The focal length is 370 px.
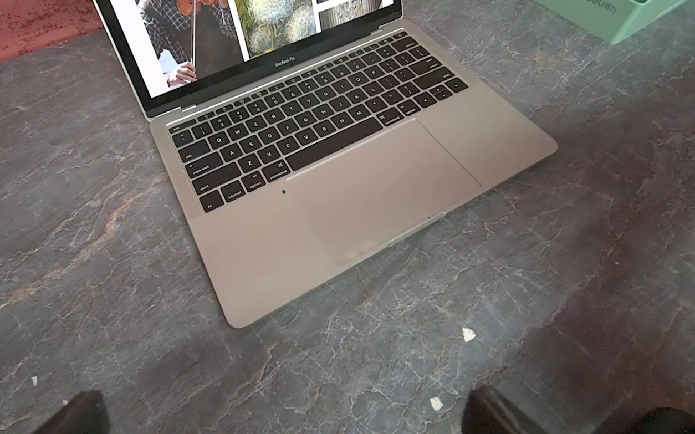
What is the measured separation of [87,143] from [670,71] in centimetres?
57.7

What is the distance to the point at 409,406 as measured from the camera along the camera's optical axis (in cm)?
24.4

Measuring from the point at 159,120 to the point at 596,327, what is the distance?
377 mm

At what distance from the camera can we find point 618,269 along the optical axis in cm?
30.4

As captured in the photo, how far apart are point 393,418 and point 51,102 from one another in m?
0.420

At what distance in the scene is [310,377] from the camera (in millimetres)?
245

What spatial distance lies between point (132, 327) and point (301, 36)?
301mm

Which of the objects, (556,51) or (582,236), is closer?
(582,236)

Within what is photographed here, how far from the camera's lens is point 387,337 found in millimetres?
263

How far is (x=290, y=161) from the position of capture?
0.322m

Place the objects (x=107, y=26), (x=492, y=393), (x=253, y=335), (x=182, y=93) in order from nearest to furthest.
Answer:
1. (x=492, y=393)
2. (x=253, y=335)
3. (x=107, y=26)
4. (x=182, y=93)

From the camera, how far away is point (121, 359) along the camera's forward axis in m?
0.235

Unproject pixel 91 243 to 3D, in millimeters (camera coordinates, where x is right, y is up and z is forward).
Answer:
(-206, -20, 272)

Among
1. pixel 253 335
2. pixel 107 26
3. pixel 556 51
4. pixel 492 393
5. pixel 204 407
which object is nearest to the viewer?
pixel 492 393

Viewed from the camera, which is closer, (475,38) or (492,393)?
(492,393)

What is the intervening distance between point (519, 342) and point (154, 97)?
34.7 centimetres

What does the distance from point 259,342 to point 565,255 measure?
0.752 feet

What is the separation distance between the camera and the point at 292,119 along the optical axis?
347 millimetres

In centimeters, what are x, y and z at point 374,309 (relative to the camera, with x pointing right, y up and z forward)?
(1.6, -5.9, 27.2)

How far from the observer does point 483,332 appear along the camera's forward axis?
271 mm

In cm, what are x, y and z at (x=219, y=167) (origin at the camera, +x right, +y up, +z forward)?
(-11.3, 4.1, 31.2)

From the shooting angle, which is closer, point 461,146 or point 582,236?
point 582,236

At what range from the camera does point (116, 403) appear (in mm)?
223
